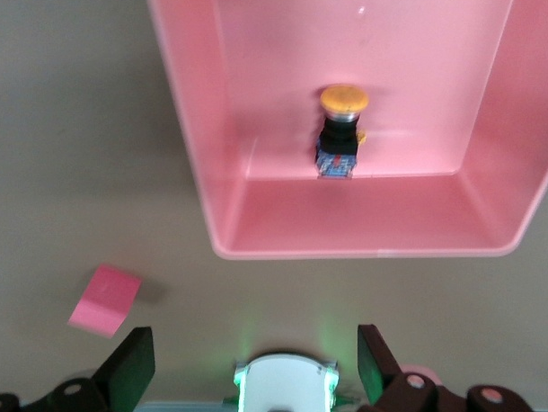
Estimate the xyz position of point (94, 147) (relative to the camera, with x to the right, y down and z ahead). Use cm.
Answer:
(-18.3, -5.9, 35.5)

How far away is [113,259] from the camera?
1.535 feet

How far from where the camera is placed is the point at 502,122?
0.883ft

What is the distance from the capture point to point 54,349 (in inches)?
25.55

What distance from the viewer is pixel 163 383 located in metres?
0.72

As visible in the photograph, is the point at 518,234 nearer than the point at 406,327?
Yes

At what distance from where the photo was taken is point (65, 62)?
300mm

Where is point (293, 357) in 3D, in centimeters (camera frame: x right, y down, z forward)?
(3.3, 25.7, 58.9)

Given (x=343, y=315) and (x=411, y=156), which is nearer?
(x=411, y=156)

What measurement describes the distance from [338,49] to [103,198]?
29.8cm

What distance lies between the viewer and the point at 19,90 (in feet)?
1.05

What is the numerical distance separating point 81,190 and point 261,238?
0.747 feet

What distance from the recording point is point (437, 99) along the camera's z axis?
0.30 meters

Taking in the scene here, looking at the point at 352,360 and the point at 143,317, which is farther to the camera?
the point at 352,360

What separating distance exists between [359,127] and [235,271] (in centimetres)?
25.4

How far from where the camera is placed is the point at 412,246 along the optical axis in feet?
0.94

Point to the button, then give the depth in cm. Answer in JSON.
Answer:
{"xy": [341, 130], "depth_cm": 29.2}

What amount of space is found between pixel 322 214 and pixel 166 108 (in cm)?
17.4

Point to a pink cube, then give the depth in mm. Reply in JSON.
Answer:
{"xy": [105, 298], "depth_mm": 454}
